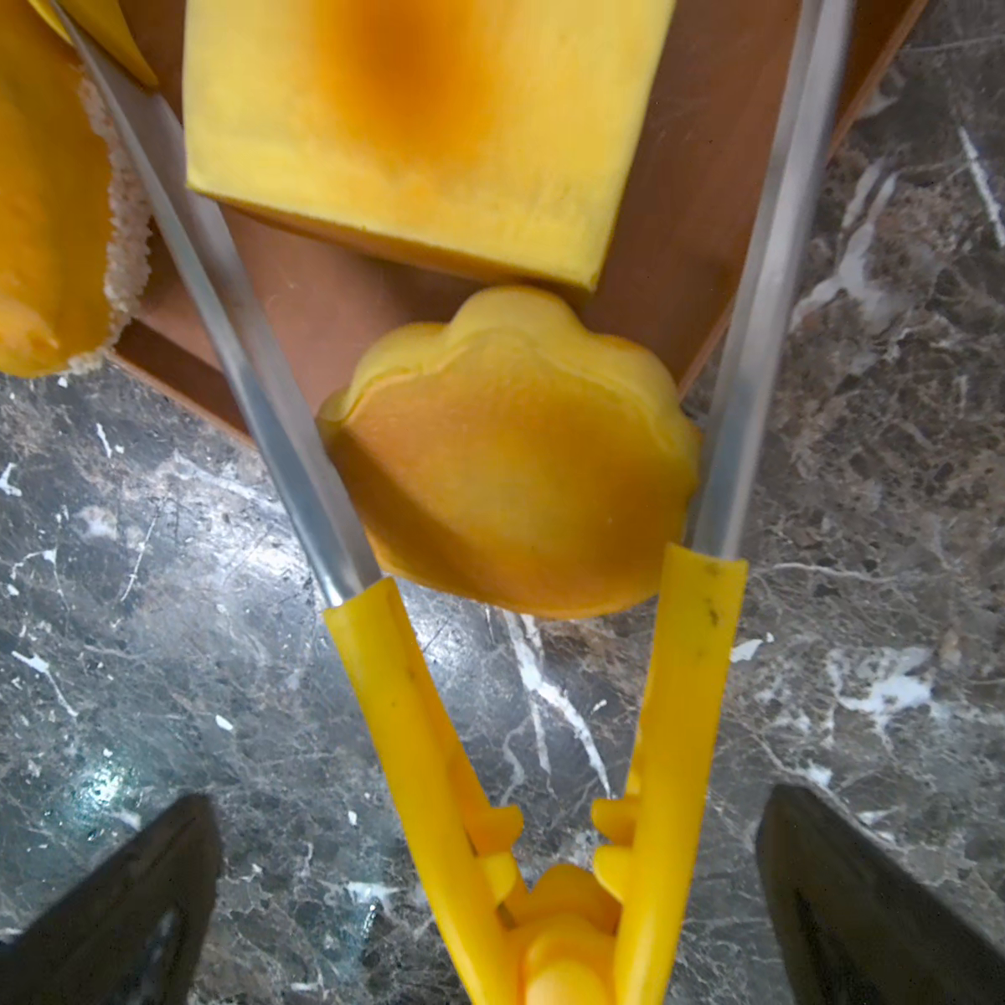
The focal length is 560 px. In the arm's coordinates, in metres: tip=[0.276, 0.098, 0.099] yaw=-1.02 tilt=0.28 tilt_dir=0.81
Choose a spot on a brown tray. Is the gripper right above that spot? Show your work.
Brown tray: at (337, 298)
Going straight down, the gripper lands at: (518, 608)
Gap right in the image ≈ -0.054 m
Gap up in the image ≈ 0.090 m
Image right, in the arm's axes = (cos(yaw), sin(yaw)) = (cos(-1.02), sin(-1.02)) = (0.523, -0.852)
Image up, in the arm's axes = (-sin(yaw), cos(yaw)) = (0.852, 0.523)
Move = gap right × image right + gap up × image up = -0.054 × (0.523, -0.852) + 0.090 × (0.852, 0.523) = (0.048, 0.093) m
New position = tip + move = (0.276, 0.098) + (0.048, 0.093) = (0.324, 0.191) m
Distance to move = √(0.048² + 0.093²) = 0.105 m
Lined up (within 0.02 m)? 0.105 ≥ 0.02, so no
